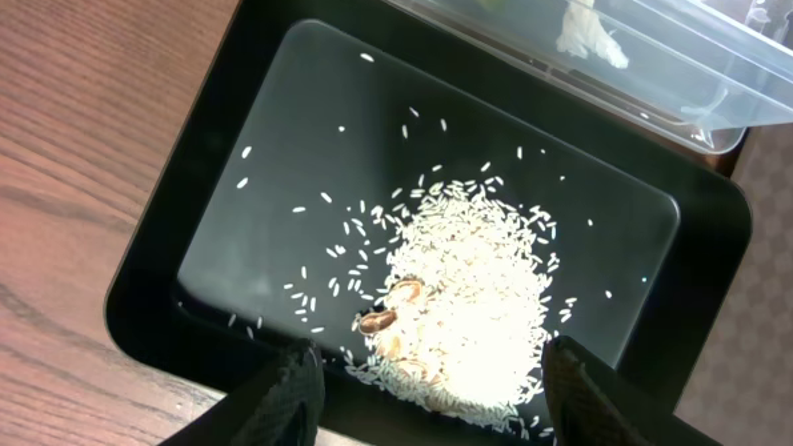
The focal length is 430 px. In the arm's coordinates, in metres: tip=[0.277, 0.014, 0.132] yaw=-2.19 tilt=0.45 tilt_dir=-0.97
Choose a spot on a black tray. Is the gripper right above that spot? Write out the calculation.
Black tray: at (667, 211)
Going straight down, the gripper lands at: (384, 261)
Offset right in the picture ≈ 0.166 m
Offset up in the picture ≈ 0.027 m
Picture right, in the arm's axes = (cos(yaw), sin(yaw)) = (cos(-2.19), sin(-2.19)) = (-0.580, -0.814)
Picture up, in the arm's axes = (-sin(yaw), cos(yaw)) = (0.814, -0.580)
Move = offset right × picture right + offset up × picture up = 0.166 × (-0.580, -0.814) + 0.027 × (0.814, -0.580) = (-0.074, -0.151) m
New position = tip + move = (0.277, 0.014) + (-0.074, -0.151) = (0.203, -0.137) m
Distance to move = √((-0.074)² + (-0.151)²) = 0.168 m
Lined up (within 0.02 m)? 0.168 ≥ 0.02, so no
